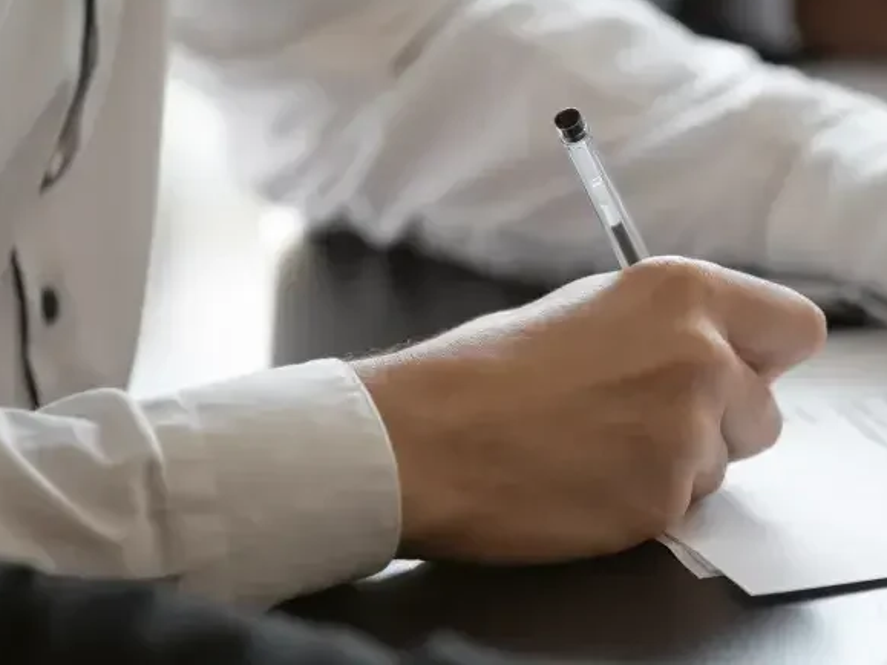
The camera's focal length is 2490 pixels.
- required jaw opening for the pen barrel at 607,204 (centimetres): 1.0
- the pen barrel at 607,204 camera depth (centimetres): 83.8
